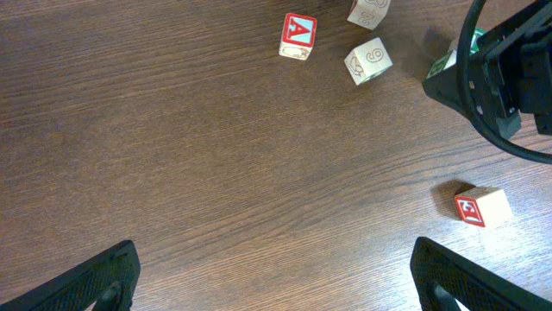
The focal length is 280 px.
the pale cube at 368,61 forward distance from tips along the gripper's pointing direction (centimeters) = 20.9
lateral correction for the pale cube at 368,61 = right
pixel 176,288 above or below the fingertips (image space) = below
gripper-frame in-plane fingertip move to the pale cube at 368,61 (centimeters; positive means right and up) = (8.8, 3.5)
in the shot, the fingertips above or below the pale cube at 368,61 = below
